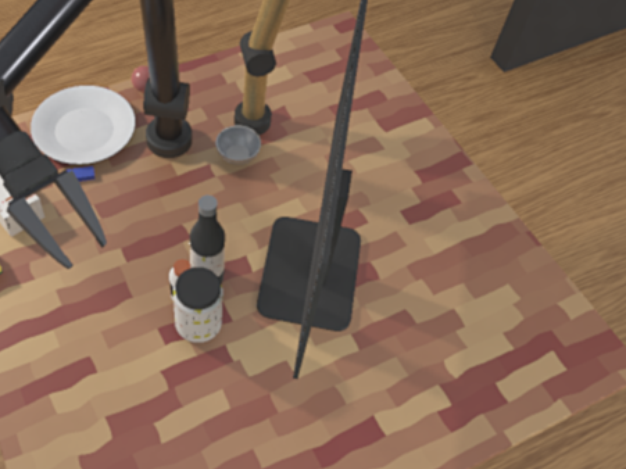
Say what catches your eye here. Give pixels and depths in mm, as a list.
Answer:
- monitor [300, 235]: 1441 mm
- jar [197, 304]: 1198 mm
- bottle [208, 239]: 1235 mm

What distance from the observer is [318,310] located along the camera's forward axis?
135.8 centimetres

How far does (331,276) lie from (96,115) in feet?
1.973

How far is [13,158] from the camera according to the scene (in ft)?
3.066

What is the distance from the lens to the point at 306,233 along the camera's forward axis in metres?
1.444

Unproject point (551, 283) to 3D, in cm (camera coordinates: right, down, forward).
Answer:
(43.8, 9.1, 146.0)

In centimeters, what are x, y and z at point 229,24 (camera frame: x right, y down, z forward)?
(-31.4, -79.2, 284.5)

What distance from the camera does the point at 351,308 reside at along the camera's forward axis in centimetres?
136.8

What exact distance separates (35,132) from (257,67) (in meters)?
0.472

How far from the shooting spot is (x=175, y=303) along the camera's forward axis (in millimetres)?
1223

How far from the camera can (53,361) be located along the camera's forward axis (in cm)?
125.2

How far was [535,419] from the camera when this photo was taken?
4.287 feet

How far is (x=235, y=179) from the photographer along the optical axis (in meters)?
1.507
